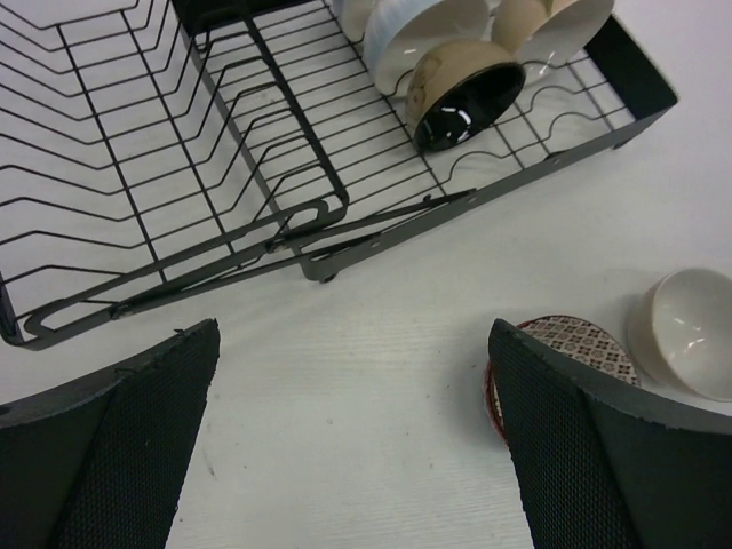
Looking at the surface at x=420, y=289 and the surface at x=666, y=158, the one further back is the surface at x=666, y=158.
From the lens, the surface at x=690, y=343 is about 17.3 inches away.
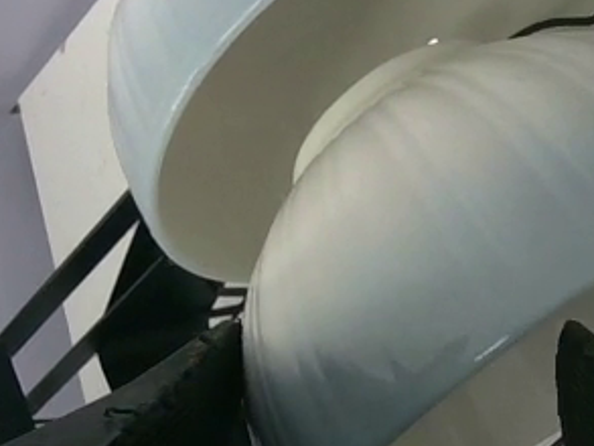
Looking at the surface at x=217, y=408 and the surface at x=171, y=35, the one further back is the surface at x=171, y=35.
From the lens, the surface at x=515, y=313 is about 3.7 inches away.
